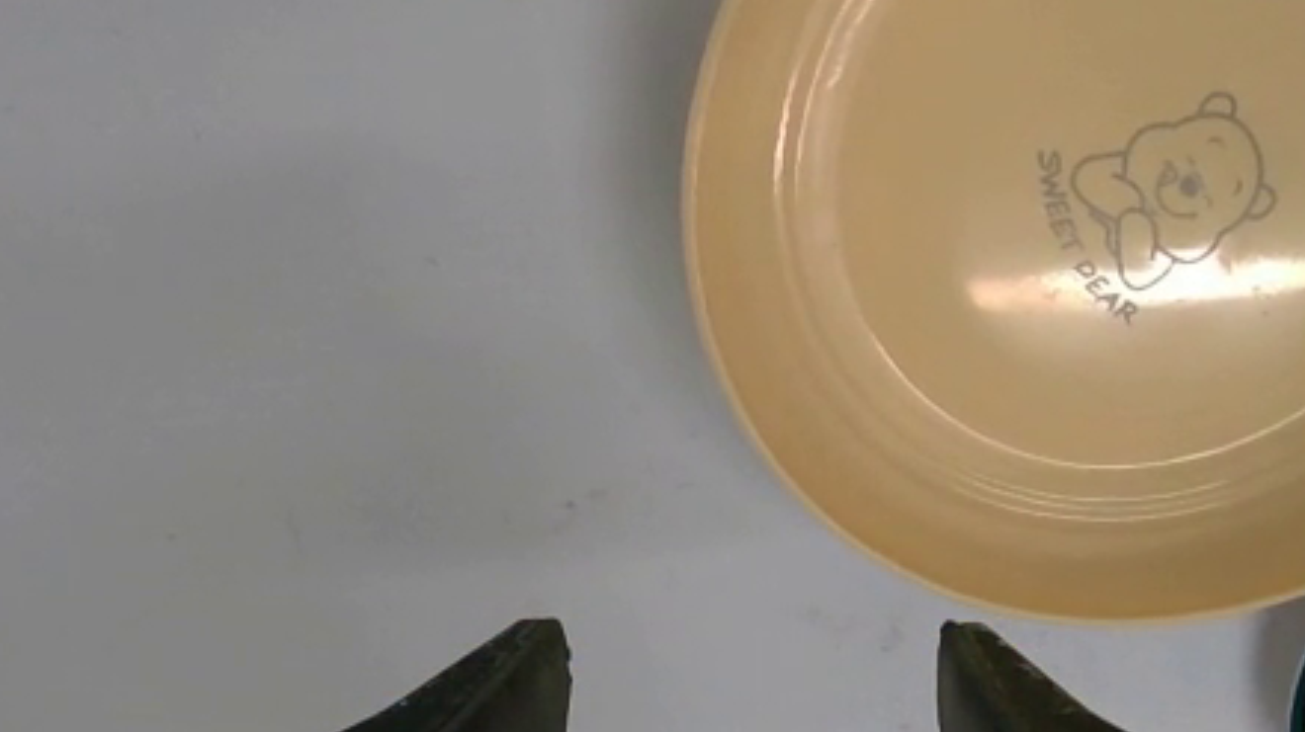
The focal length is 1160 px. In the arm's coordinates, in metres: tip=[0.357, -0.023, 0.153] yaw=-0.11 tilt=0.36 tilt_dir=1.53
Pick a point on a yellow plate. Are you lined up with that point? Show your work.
Yellow plate: pixel (1199, 173)
Where the gripper would land: (774, 332)
Offset right in the image ≈ 0.087 m
Offset up in the image ≈ 0.030 m
Image right, in the arm's axes = (cos(yaw), sin(yaw)) = (cos(-0.11), sin(-0.11)) = (0.994, -0.110)
Image up, in the arm's axes = (-sin(yaw), cos(yaw)) = (0.110, 0.994)
Move = offset right · image right + offset up · image up = 0.087 · (0.994, -0.110) + 0.030 · (0.110, 0.994) = (0.090, 0.020) m
Target = tip + move = (0.357, -0.023) + (0.090, 0.020) = (0.447, -0.003) m
Length of the move = √(0.090² + 0.020²) = 0.092 m
Lined up (within 0.02 m)? 0.092 ≥ 0.02, so no
